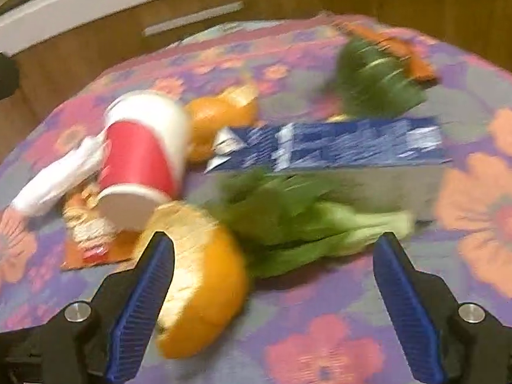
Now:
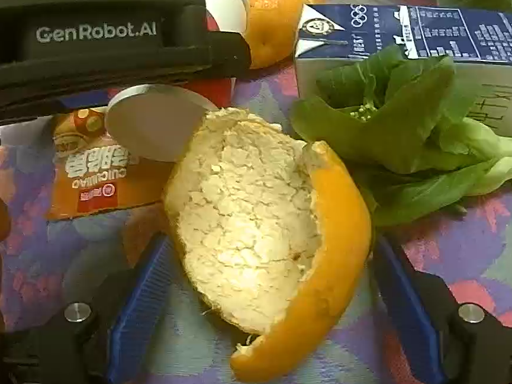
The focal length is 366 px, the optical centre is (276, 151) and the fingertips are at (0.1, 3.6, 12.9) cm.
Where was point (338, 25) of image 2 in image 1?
[242, 143]
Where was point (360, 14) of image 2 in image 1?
[257, 134]
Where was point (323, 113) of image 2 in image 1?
[224, 207]
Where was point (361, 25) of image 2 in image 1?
[257, 142]
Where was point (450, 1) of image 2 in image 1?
[350, 101]
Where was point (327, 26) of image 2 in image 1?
[233, 145]
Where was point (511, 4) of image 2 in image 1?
[387, 104]
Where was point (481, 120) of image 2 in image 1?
[343, 202]
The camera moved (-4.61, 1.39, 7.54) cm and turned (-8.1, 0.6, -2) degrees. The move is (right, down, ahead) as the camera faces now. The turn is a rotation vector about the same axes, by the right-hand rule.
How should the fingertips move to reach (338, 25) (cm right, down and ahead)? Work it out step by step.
Match in image 1: (242, 143)
Lens distortion: small
With the camera's turn undone = (242, 143) rotated by (8.1, -0.6, 2) degrees = (239, 89)
Disparity in x = 239 - 338 = -99 px
Pixels from centre = 239 - 276 = -37 px
Depth = (focal length × move right - pixels from centre × move ahead) / disparity = (366 × (-4.61) - (-37) × 7.54) / (-99) = (-1687.26 - (-278.98)) / (-99) = -1408.28 / (-99) = 14.2 cm
Right of the camera ≈ 2.5 cm
Down from the camera ≈ -5.1 cm
From the fingertips = (right, down, depth) - fingertips = (2.5, -5.1, 14.2) - (0.1, 3.6, 12.9) = (2.4, -8.7, 1.3) cm
Is that point where the fingertips would close? no
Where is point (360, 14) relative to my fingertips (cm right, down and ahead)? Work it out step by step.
Match in image 1: (257, 134)
Lens distortion: large, but it has little effect on this depth
With the camera's turn undone = (257, 134) rotated by (8.1, -0.6, 2) degrees = (254, 81)
Disparity in x = 254 - 360 = -106 px
Pixels from centre = 254 - 276 = -22 px
Depth = (focal length × move right - pixels from centre × move ahead) / disparity = (366 × (-4.61) - (-22) × 7.54) / (-106) = (-1687.26 - (-165.88)) / (-106) = -1521.38 / (-106) = 14.4 cm
Right of the camera ≈ 3.5 cm
Down from the camera ≈ -5.7 cm
From the fingertips = (right, down, depth) - fingertips = (3.5, -5.7, 14.4) - (0.1, 3.6, 12.9) = (3.4, -9.3, 1.5) cm
Is that point where the fingertips would close? no
